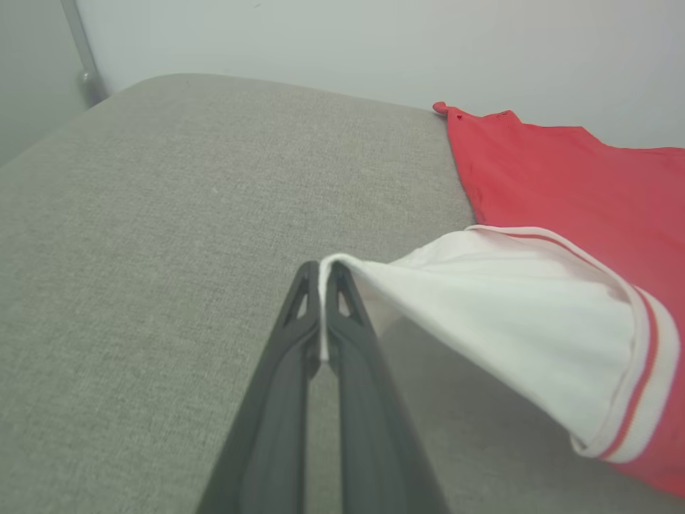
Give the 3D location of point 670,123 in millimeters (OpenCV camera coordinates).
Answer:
(535, -218, 544)

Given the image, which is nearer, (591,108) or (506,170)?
(506,170)

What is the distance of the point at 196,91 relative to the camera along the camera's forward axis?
39.4cm

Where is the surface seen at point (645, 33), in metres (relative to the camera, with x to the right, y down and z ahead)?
(0.435, -0.320, 0.470)

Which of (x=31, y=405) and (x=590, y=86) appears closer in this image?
(x=31, y=405)

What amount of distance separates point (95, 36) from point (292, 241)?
692 millimetres

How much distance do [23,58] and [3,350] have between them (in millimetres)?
605

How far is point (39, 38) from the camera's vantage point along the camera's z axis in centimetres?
53.6

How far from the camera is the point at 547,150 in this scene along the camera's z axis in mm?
356

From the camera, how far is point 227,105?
1.209 ft

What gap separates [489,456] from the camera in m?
0.168

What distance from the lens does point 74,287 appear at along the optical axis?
0.200 metres

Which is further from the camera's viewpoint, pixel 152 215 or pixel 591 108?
pixel 591 108

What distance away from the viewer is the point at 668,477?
15.9 centimetres

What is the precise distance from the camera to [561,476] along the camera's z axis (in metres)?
0.166

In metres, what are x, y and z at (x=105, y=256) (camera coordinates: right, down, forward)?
(-0.149, 0.000, 0.215)

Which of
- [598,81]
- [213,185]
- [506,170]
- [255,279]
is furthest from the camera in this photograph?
[598,81]

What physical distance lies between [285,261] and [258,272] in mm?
18

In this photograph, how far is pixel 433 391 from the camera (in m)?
0.183

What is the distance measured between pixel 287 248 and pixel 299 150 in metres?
0.122

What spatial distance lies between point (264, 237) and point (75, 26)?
68.8 cm

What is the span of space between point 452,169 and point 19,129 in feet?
2.252

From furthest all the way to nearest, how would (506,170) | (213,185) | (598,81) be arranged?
(598,81) > (506,170) > (213,185)
